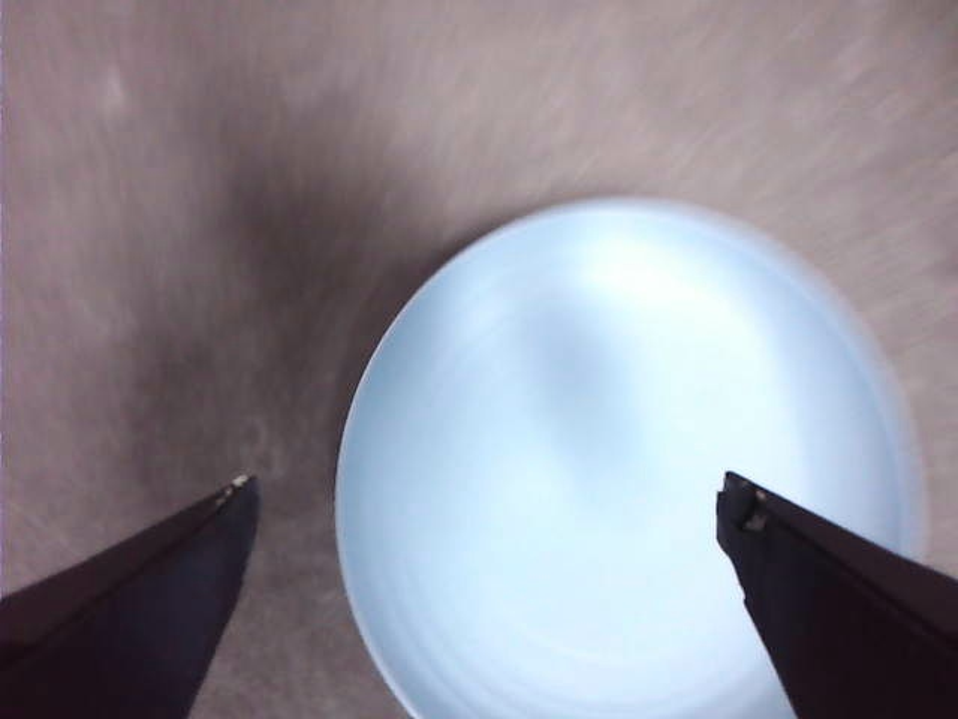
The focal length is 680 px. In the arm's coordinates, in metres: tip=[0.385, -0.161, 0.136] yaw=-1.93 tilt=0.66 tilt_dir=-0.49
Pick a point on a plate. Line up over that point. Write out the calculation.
Plate: pixel (560, 400)
Spot straight below the gripper: (458, 547)
Error right in the image ~ 0.038 m
Error up in the image ~ 0.053 m
Image right, in the arm's axes = (cos(yaw), sin(yaw)) = (cos(-1.93), sin(-1.93)) = (-0.352, -0.936)
Image up, in the arm's axes = (-sin(yaw), cos(yaw)) = (0.936, -0.352)
Move = error right * image right + error up * image up = 0.038 * (-0.352, -0.936) + 0.053 * (0.936, -0.352) = (0.036, -0.054) m
Target = tip + move = (0.385, -0.161) + (0.036, -0.054) = (0.421, -0.215) m
Distance to move = sqrt(0.036**2 + (-0.054)**2) = 0.065 m
Already lined up (within 0.02 m)? 0.065 >= 0.02, so no
